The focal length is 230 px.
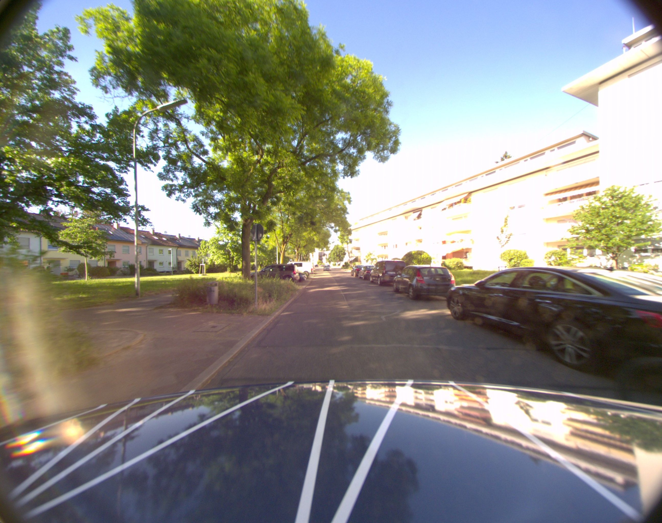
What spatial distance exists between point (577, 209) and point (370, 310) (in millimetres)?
27447

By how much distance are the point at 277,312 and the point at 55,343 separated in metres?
5.17

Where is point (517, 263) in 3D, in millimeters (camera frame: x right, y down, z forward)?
(21248, -97, 26702)

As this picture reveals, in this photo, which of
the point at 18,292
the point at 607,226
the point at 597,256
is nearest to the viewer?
the point at 18,292

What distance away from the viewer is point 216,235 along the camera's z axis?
138 ft

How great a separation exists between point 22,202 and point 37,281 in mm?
13835

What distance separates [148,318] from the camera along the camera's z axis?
23.5 ft

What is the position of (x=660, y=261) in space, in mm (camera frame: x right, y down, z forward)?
(25571, -186, 18108)

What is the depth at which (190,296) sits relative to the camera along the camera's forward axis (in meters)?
8.50

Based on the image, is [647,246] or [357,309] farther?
[647,246]

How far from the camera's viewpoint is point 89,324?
20.9ft

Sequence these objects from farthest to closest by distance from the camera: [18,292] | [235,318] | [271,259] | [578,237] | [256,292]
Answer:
[271,259] → [578,237] → [256,292] → [235,318] → [18,292]

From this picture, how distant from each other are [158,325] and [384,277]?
1235 cm

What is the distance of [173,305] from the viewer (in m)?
8.77

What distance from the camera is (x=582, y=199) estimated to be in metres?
26.7

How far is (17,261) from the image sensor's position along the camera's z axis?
3450 mm

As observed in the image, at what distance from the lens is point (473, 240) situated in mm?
34708

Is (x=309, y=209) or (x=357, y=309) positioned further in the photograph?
(x=309, y=209)

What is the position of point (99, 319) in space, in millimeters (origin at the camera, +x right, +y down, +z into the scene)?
(-7185, 1703, 7171)

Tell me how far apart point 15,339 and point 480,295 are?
771 cm

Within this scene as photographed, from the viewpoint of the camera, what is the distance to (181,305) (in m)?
8.65

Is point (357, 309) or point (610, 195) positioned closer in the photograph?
point (357, 309)

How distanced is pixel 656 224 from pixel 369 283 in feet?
69.4
